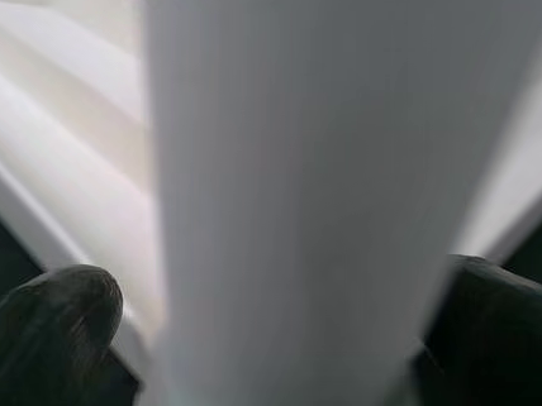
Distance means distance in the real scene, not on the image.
Euclidean point (500, 301)–point (52, 328): 6.5 centimeters
camera range to point (536, 302): 7.6 centimeters
est. distance point (470, 299) to point (522, 371): 1.5 centimeters
